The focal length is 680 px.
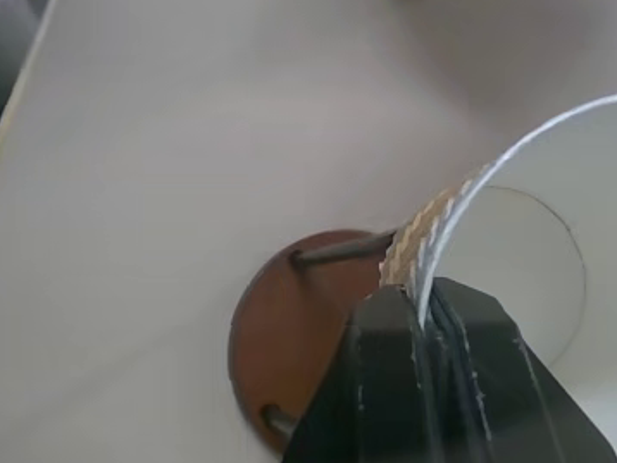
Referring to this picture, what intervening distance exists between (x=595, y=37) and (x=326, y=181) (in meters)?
0.176

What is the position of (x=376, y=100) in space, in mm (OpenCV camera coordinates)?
(32, -61, 318)

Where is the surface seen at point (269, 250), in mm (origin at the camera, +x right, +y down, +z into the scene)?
(-16, 9, 294)

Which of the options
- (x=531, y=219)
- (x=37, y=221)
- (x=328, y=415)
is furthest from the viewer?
(x=37, y=221)

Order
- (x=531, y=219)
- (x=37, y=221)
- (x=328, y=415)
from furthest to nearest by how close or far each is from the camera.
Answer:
1. (x=37, y=221)
2. (x=531, y=219)
3. (x=328, y=415)

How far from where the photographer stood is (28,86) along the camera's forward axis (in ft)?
0.920

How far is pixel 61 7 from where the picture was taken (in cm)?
29.1

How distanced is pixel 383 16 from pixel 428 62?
1.21 inches

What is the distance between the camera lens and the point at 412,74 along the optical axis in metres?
0.325

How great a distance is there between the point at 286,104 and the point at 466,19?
0.345 ft

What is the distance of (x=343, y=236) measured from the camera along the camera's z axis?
30.0cm

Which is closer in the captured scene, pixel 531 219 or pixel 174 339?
pixel 531 219

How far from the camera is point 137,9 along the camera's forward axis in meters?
0.298

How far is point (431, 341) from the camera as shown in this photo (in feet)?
0.257

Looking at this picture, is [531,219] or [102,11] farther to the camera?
[102,11]

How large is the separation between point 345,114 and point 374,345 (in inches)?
9.80

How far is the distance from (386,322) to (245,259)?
21.6 cm

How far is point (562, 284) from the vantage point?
0.531ft

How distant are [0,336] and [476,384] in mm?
237

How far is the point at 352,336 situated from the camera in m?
0.076

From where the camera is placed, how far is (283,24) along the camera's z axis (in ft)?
1.023

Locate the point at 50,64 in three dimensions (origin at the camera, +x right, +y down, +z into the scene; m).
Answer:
(-0.105, -0.068, 0.285)

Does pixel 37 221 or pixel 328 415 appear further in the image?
pixel 37 221
